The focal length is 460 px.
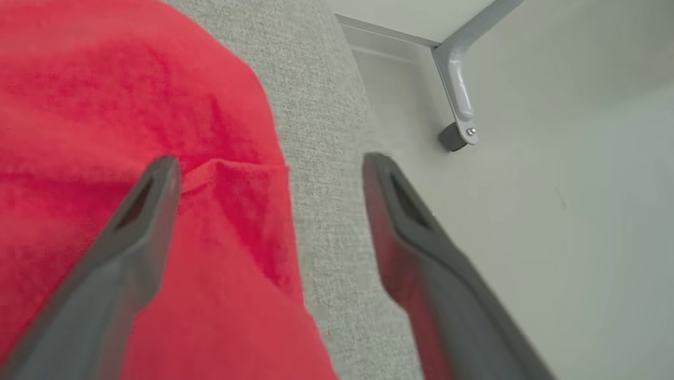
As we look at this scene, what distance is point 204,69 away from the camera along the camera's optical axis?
12.8cm

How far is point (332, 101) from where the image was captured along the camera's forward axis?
23.3 centimetres

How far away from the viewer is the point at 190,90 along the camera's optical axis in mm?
126

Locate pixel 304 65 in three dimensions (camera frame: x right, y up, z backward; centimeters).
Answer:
(-1.6, 6.3, -23.1)

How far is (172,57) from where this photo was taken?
0.393 ft

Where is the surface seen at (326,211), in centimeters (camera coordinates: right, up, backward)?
(-0.5, -0.9, -19.8)

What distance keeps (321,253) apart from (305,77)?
3.55 inches

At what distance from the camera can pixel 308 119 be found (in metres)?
0.21

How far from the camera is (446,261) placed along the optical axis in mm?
83

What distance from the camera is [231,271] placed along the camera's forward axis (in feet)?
0.40

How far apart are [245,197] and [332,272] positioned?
66 millimetres

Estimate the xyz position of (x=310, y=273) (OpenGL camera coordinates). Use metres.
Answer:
(-0.010, -0.031, -0.181)

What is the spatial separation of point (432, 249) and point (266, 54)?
15.8 cm

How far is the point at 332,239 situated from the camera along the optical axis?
19.5cm

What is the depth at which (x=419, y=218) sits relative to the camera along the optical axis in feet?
0.30
